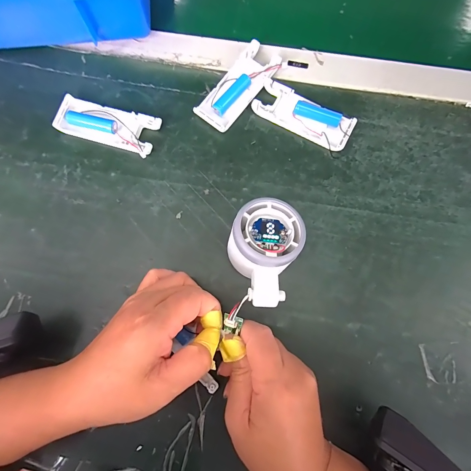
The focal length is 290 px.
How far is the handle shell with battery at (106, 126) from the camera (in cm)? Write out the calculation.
Edges: (55, 116), (152, 147)
Actual size ≈ 10.7 cm
Size in the image = sqrt((152 - 55)^2 + (147 - 116)^2) = 102 px
Distance = focal length * actual size / size in the image = 290 * 10.7 / 102 = 30.4 cm
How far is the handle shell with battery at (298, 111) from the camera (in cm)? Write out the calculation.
Edges: (254, 99), (346, 142)
Actual size ≈ 10.9 cm
Size in the image = sqrt((346 - 254)^2 + (142 - 99)^2) = 102 px
Distance = focal length * actual size / size in the image = 290 * 10.9 / 102 = 31.0 cm
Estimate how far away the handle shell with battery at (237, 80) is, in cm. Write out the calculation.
Edges: (277, 54), (215, 129)
Actual size ≈ 10.4 cm
Size in the image = sqrt((277 - 215)^2 + (129 - 54)^2) = 97 px
Distance = focal length * actual size / size in the image = 290 * 10.4 / 97 = 31.1 cm
